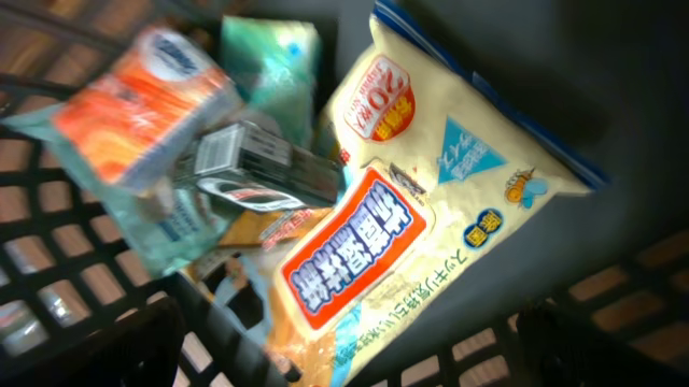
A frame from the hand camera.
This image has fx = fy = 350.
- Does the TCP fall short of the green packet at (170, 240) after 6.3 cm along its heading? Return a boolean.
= True
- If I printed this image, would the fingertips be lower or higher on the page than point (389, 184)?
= Lower
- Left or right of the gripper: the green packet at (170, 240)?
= left
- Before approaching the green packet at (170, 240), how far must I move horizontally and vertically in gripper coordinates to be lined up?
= Left 11.0 cm / down 5.0 cm
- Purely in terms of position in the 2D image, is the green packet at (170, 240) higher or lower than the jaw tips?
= Higher
